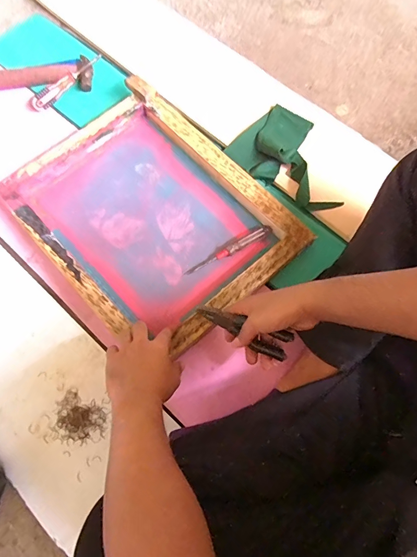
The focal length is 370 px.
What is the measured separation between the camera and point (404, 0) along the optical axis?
0.897 metres

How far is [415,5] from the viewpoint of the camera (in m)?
0.883

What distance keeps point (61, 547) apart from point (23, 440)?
0.545 feet

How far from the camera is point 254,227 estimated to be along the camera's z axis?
68.5 cm

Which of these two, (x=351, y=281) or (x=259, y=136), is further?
(x=259, y=136)

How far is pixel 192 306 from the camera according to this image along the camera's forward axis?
0.650 m

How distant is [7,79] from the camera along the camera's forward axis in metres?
0.784

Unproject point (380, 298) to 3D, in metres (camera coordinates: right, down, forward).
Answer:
(0.187, 0.023, 0.406)

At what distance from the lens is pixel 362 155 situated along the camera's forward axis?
0.772 meters

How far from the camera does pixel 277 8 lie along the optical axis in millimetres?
880

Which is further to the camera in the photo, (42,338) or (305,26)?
(305,26)

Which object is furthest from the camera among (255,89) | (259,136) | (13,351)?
(255,89)

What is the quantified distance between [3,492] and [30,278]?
0.350m

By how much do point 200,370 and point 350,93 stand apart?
652 millimetres

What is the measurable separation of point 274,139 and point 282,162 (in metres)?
0.062

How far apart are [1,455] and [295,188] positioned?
684 millimetres

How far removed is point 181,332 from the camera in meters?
0.592

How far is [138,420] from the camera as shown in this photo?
1.250ft

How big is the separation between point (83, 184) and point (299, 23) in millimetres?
602

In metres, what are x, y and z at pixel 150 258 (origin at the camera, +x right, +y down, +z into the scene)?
(-0.106, -0.035, 0.665)

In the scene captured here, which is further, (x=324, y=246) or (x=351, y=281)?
(x=324, y=246)

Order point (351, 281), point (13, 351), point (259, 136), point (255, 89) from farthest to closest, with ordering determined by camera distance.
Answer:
point (255, 89)
point (259, 136)
point (13, 351)
point (351, 281)

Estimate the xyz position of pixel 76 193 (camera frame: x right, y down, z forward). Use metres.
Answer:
(-0.257, -0.163, 0.713)
